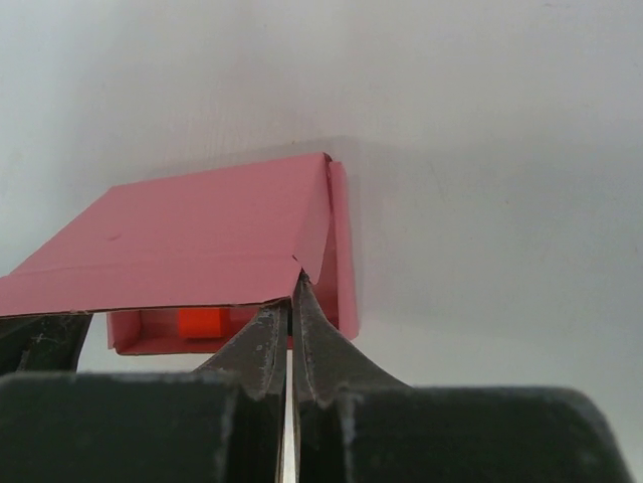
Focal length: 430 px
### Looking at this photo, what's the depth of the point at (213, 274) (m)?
roughly 0.142 m

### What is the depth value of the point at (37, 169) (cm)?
roughly 26.6 cm

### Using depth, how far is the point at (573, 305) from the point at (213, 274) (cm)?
roughly 15.6 cm

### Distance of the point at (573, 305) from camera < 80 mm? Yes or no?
no

